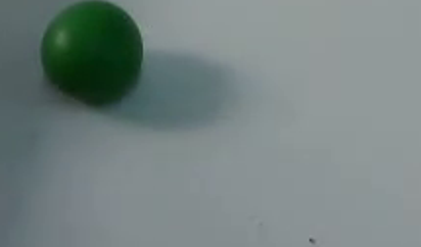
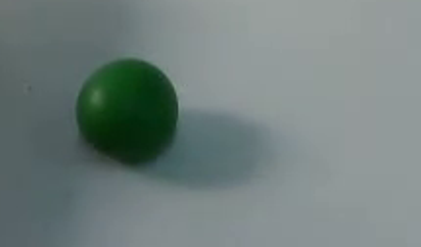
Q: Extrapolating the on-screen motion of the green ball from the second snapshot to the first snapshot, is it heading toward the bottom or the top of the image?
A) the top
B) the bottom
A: A
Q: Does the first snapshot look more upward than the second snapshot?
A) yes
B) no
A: B
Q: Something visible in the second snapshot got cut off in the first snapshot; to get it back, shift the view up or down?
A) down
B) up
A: B
